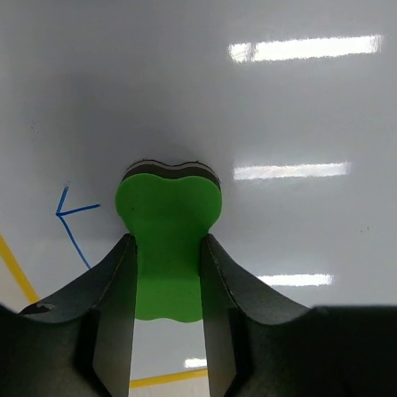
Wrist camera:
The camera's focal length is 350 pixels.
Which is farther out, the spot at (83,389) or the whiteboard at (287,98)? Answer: the whiteboard at (287,98)
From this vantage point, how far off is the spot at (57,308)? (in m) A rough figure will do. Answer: 0.07 metres
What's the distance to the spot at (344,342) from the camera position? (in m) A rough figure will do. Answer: 0.03 metres
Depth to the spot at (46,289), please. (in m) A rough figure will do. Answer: 0.17 metres
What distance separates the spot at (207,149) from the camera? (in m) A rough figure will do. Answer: 0.14 metres
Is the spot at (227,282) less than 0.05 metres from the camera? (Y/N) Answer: N
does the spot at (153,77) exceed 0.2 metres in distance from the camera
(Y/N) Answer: N
